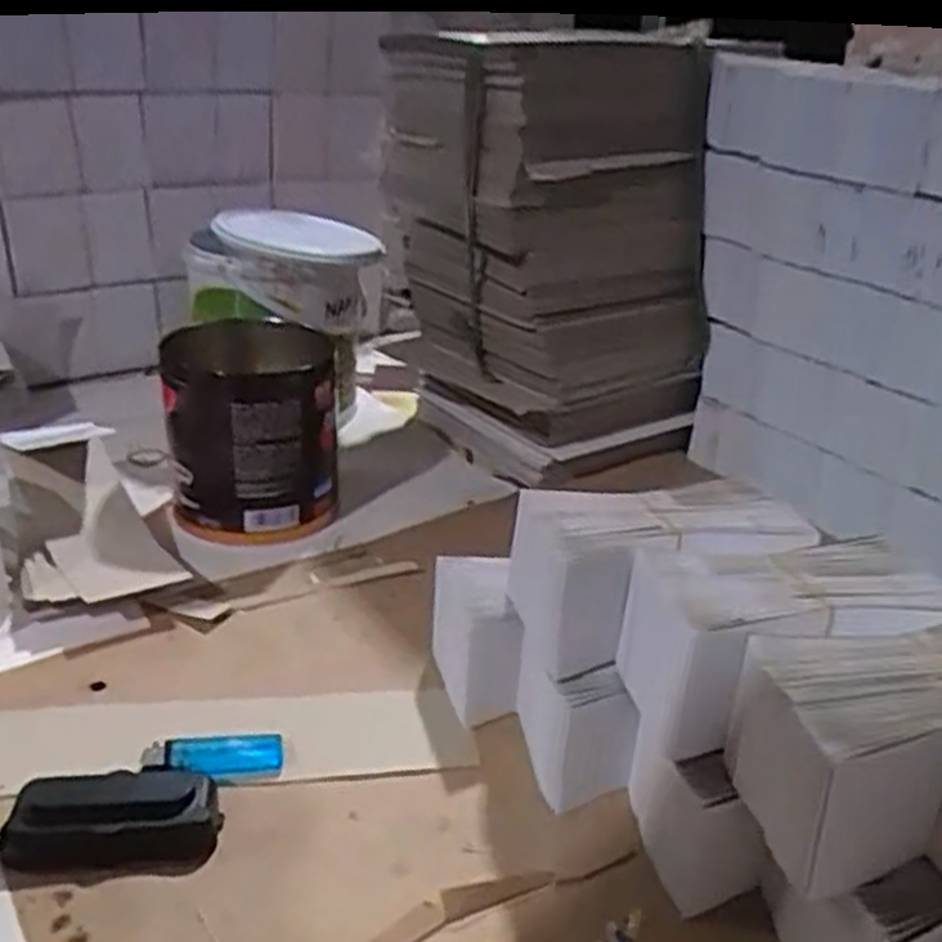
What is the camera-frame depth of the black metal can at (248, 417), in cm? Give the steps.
Edge pixels: (248, 320), (248, 543)
Physical size across the line of sight: about 19.6 cm
Size in pixels = 543 - 320 = 223 px
Focal length: about 940 px
Distance = focal length * physical size / size in pixels = 940 * 19.6 / 223 = 82.6 cm
